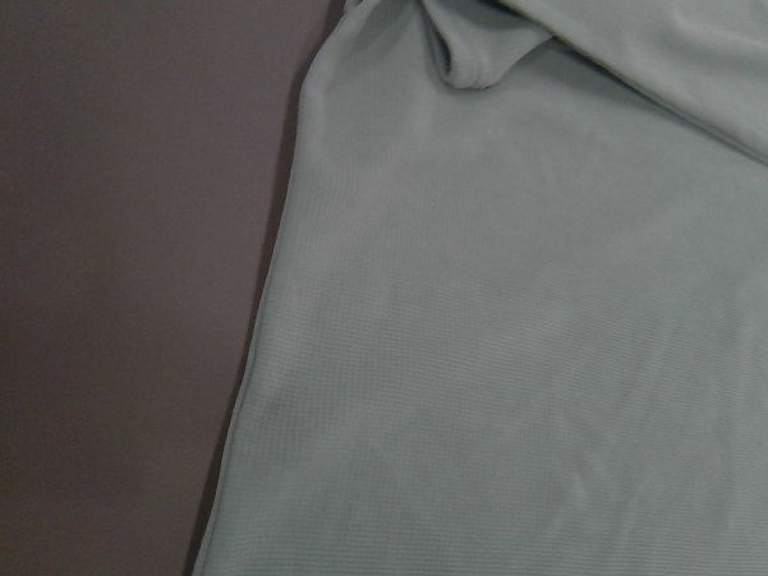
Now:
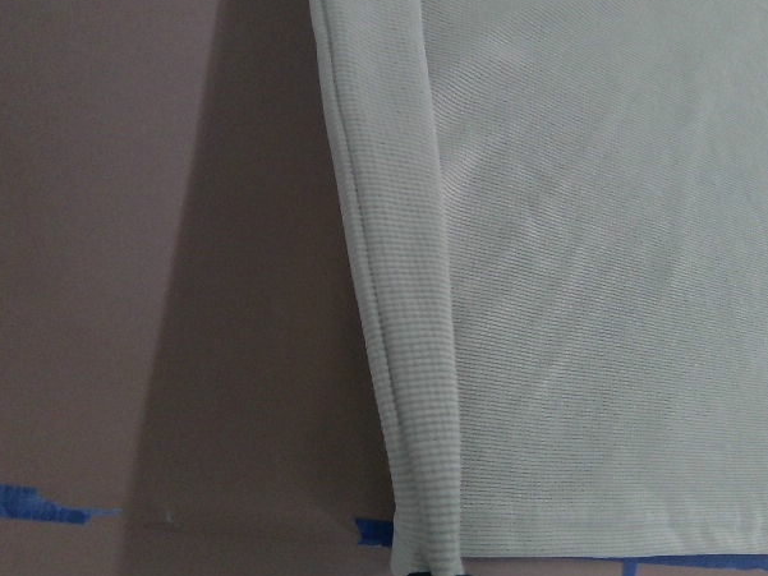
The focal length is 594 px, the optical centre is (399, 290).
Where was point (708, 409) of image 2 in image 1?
out of view
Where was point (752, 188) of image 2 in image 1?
out of view
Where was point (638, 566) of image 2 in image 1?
out of view
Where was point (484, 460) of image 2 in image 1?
out of view
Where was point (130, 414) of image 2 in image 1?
out of view
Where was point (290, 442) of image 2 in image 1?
out of view
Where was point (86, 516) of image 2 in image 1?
out of view
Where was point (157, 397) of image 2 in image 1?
out of view
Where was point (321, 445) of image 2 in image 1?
out of view
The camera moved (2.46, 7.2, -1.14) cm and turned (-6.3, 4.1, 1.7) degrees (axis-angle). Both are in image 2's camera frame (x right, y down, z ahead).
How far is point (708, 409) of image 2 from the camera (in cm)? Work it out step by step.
Same point in image 1: out of view, so can't triangulate
Depth by eye ≈ 33.7 cm
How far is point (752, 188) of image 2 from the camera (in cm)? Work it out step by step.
Same point in image 1: out of view, so can't triangulate
Depth by eye ≈ 37.8 cm
